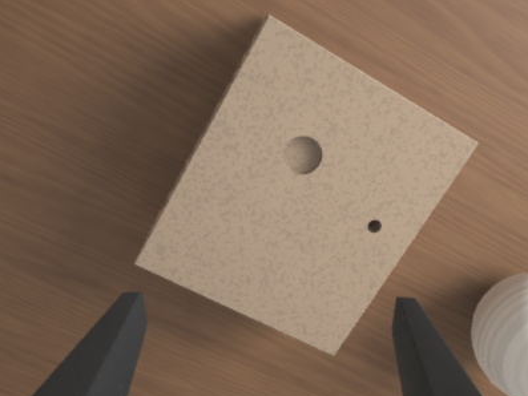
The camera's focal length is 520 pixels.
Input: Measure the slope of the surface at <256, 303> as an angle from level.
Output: 0°
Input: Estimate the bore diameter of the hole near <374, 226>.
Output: 0.6 centimeters
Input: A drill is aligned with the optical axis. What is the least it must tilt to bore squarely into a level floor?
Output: 19°
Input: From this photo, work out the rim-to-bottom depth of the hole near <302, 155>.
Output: 0.4 centimeters
